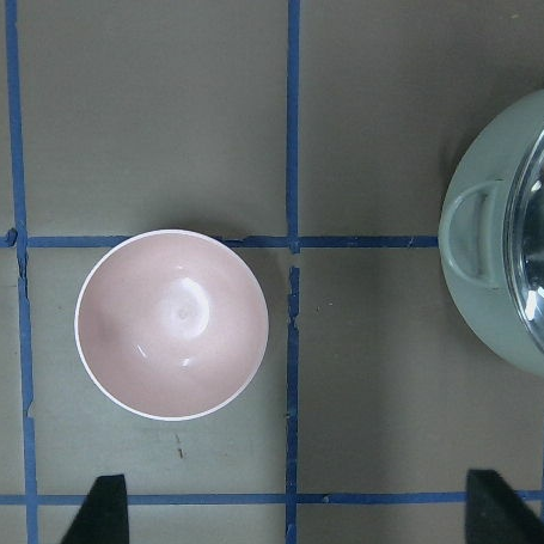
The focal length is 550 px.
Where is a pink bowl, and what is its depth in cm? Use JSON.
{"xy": [170, 323], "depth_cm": 48.6}
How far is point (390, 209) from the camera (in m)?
0.486
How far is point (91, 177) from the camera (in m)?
0.479
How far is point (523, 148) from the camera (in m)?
0.367
